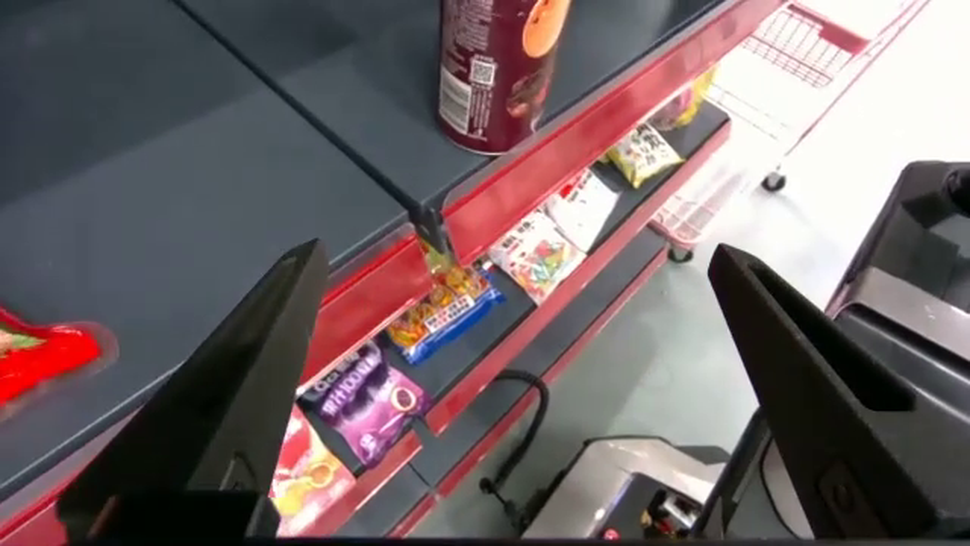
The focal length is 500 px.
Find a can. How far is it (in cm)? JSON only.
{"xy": [500, 32], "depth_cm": 24.1}
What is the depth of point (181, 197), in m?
0.266
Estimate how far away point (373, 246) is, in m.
0.256
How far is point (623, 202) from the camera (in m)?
0.866
